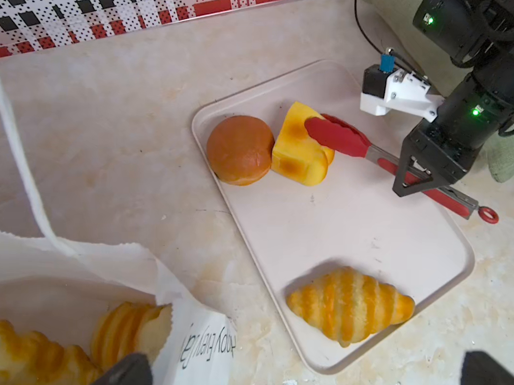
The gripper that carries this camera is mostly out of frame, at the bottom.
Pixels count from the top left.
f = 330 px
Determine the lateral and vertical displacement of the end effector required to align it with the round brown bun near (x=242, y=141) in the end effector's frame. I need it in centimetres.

It's 8.0 cm left and 5.8 cm down in the gripper's frame.

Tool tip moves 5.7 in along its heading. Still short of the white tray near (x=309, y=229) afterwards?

yep

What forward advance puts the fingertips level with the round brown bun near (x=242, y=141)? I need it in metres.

0.345 m.

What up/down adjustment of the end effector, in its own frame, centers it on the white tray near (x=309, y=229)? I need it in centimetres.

For the arm to point straight at the white tray near (x=309, y=229), its up/down shift in gripper coordinates is 16.1 cm down.

